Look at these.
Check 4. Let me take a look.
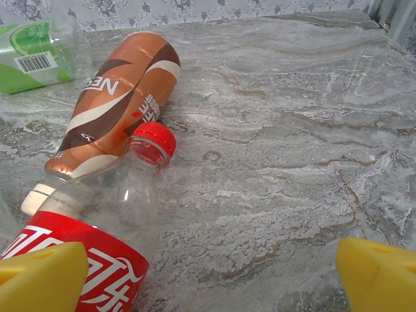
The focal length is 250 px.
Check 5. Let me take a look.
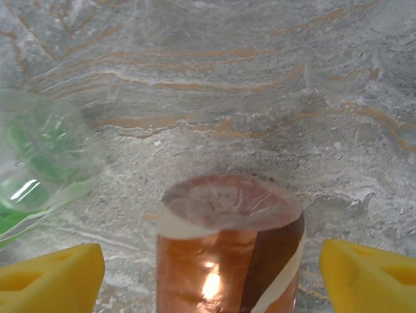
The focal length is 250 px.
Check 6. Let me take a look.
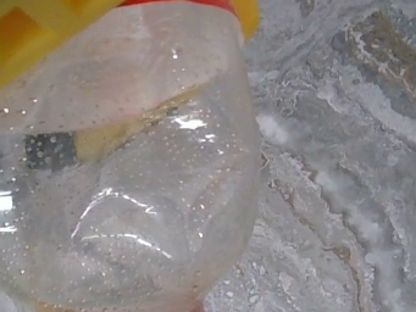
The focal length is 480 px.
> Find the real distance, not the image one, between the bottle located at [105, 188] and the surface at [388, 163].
Approx. 9.1 in
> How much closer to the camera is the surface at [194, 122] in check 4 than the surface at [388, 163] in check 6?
1.5 in
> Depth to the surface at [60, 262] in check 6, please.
Approx. 2.6 in
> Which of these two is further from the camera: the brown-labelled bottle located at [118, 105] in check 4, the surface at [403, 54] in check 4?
The surface at [403, 54] in check 4
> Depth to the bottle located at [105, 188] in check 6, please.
Approx. 2.6 in
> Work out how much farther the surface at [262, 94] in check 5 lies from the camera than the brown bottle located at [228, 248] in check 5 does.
Approx. 2.2 in
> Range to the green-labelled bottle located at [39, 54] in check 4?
Approx. 9.9 in
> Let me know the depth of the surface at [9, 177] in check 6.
Approx. 2.6 in
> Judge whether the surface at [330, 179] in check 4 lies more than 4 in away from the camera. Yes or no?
Yes
